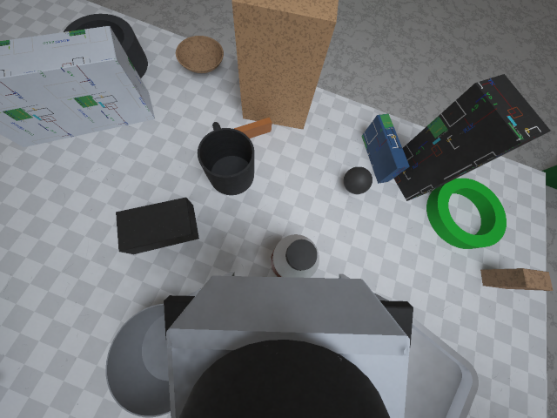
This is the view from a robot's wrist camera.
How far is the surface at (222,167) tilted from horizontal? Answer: Approx. 0°
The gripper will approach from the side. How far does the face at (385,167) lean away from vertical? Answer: Approx. 0°
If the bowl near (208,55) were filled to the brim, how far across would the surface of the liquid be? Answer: Approx. 7.6 cm
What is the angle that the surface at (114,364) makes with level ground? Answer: Approx. 82°
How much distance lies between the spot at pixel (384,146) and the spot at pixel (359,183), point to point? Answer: Approx. 7.3 cm
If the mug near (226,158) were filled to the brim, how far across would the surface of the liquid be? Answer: Approx. 6.7 cm
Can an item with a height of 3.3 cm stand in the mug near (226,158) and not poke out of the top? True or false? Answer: True
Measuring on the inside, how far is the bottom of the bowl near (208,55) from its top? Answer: Approx. 1.7 cm
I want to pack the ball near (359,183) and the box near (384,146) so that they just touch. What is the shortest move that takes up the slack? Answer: Approx. 2.3 cm
